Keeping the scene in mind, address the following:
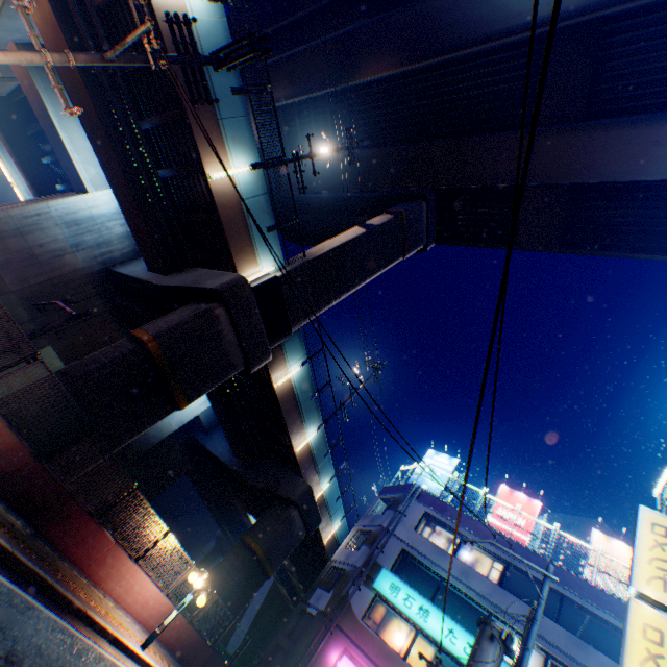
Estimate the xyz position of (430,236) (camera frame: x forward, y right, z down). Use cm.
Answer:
(2481, 725, -725)

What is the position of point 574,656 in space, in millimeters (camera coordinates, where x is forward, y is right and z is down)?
(16156, 11688, 15626)

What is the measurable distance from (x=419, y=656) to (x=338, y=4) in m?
31.2

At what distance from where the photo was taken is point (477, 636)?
33.0 ft

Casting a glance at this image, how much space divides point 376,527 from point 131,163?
24936 millimetres

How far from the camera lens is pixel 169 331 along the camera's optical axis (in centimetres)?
1178

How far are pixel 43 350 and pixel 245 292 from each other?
11729mm

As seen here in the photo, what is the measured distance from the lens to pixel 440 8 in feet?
56.9

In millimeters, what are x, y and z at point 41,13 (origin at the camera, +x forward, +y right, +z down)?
(11219, -9834, -10781)

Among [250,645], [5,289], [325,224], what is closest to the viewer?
[5,289]

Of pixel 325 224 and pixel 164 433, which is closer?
pixel 164 433

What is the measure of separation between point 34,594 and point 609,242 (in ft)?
88.7

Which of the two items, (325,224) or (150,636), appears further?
(325,224)

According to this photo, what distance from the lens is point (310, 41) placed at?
22109mm

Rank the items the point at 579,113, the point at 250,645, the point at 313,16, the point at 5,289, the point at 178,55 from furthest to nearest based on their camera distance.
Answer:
the point at 250,645
the point at 313,16
the point at 579,113
the point at 5,289
the point at 178,55

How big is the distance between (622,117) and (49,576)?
89.1ft

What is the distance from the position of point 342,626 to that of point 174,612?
1196 cm

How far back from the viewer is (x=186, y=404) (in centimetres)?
1288

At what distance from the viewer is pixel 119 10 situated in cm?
1104

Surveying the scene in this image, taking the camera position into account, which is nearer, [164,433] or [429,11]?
[429,11]

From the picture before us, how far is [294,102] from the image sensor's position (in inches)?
1066

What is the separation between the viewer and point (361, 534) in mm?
24891

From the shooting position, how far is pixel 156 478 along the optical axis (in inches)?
1006
